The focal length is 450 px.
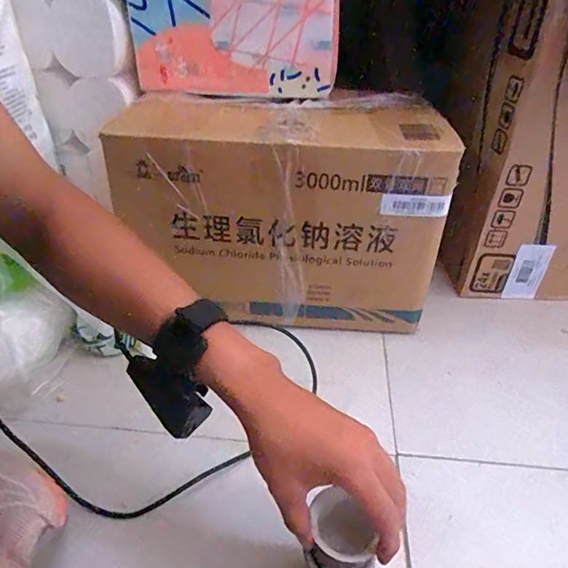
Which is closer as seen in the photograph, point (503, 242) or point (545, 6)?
point (545, 6)

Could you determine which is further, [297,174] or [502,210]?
[502,210]

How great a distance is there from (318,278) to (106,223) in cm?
30.4

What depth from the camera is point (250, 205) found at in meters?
0.530

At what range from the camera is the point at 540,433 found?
0.503m

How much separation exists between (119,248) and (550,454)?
48.1 cm

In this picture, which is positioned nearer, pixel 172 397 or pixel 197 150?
pixel 172 397

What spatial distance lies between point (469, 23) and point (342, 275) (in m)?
0.357

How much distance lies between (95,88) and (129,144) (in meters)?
0.181

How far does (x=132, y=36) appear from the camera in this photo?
1.948 ft

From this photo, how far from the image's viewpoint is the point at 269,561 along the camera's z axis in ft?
1.296

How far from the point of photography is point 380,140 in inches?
19.80

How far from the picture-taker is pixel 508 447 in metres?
0.488

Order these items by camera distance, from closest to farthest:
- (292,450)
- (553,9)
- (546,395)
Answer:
(292,450), (553,9), (546,395)

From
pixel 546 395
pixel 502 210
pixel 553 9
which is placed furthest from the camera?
pixel 502 210

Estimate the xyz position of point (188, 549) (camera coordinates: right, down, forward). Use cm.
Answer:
(-8.6, 23.9, 40.7)

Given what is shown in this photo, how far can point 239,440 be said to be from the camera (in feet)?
1.605

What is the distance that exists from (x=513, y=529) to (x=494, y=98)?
49.9cm

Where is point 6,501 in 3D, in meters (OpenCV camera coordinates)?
(-0.226, 0.177, 0.367)

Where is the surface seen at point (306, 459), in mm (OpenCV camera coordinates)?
(15, 117, 301)

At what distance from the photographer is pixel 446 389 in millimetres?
562

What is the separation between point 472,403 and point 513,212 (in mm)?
272

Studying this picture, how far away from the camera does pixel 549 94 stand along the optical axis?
532mm
